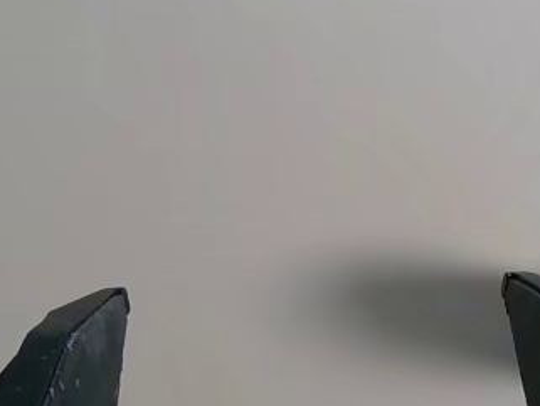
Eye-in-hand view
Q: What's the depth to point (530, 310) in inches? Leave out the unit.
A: 4.5
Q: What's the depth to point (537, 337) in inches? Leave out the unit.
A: 4.3
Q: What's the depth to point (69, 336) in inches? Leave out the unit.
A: 3.9
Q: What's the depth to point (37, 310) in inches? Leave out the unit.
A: 9.5
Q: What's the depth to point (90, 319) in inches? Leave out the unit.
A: 4.2
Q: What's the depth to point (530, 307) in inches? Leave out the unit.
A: 4.5
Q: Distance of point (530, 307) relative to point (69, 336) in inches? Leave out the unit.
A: 3.1
